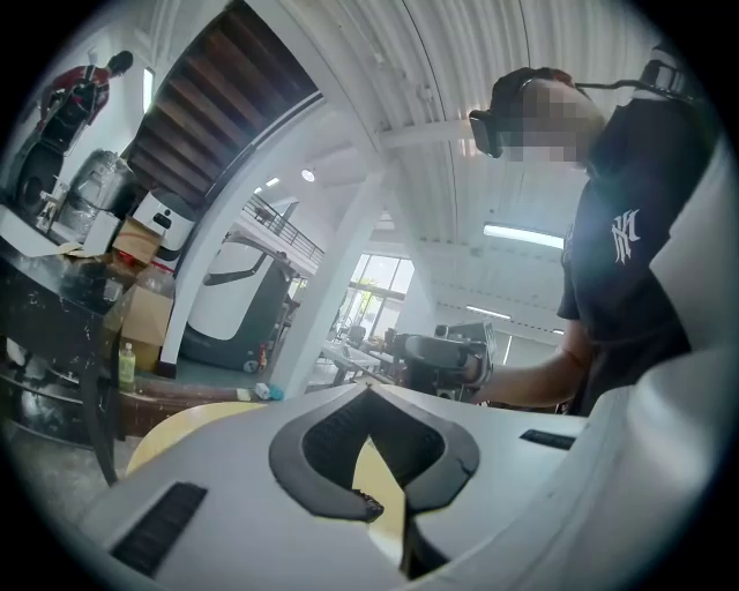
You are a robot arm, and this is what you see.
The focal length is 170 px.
* **straight-line distance the point at (x=378, y=215) to the point at (x=275, y=264) (m):** 1.08
* **the point at (x=415, y=200) vs the point at (x=486, y=227) depth delta (m):** 0.50
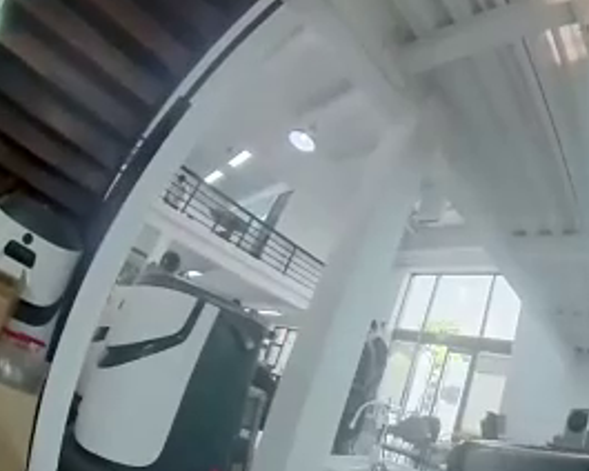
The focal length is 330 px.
* **straight-line distance the point at (x=425, y=203) to the point at (x=347, y=281) (m):** 5.57
* **the point at (x=258, y=385) vs the point at (x=347, y=281) depth delta (m):** 0.50
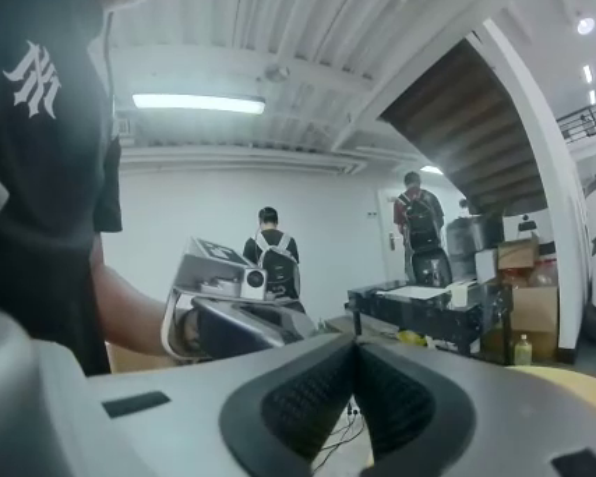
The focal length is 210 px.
* **straight-line distance the point at (x=335, y=197) to the point at (x=162, y=244) (m):** 2.60
* **the point at (x=317, y=142) vs the point at (x=528, y=219) depth delta (m):** 1.93
